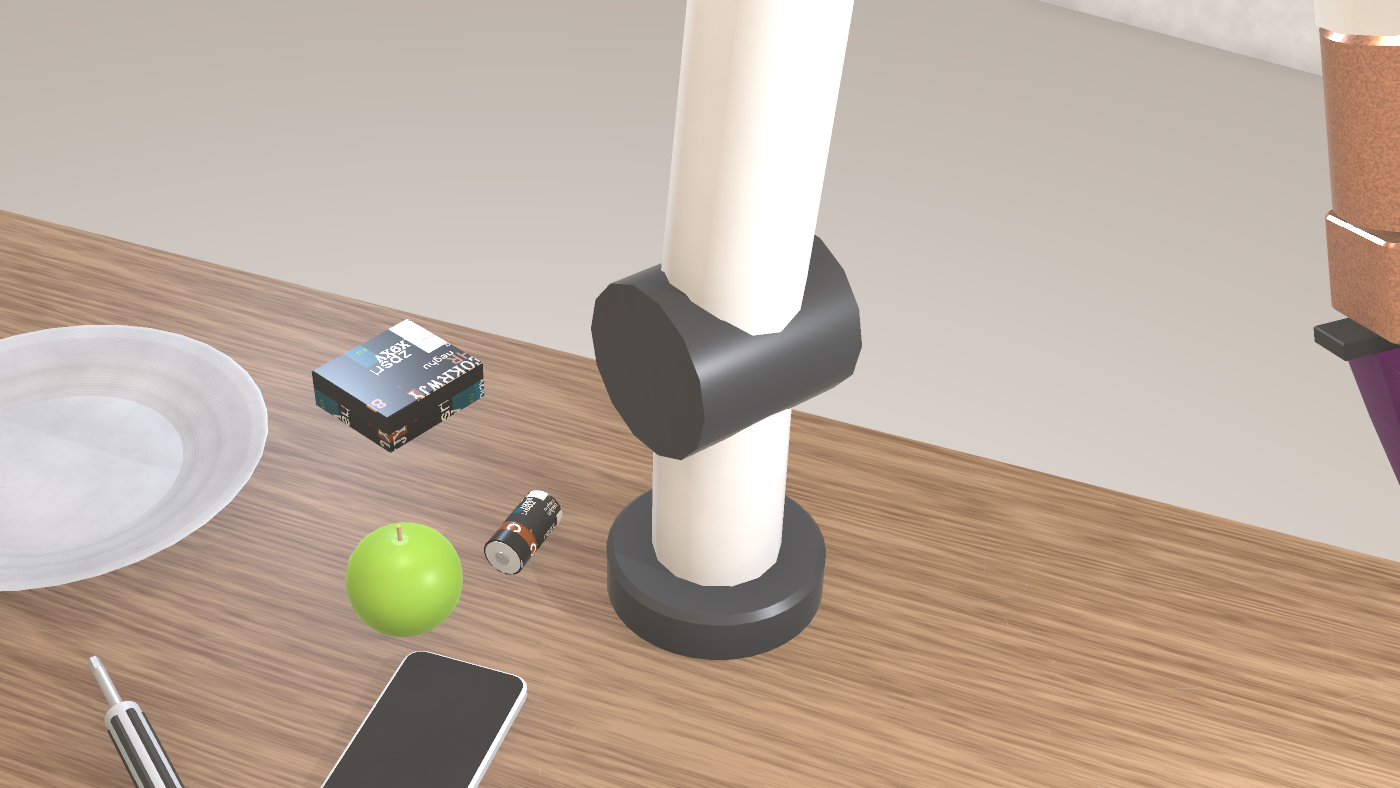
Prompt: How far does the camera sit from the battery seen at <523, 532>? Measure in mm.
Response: 993 millimeters

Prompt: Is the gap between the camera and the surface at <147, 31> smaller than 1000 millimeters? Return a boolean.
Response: False

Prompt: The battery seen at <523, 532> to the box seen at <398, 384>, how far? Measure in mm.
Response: 163 millimeters

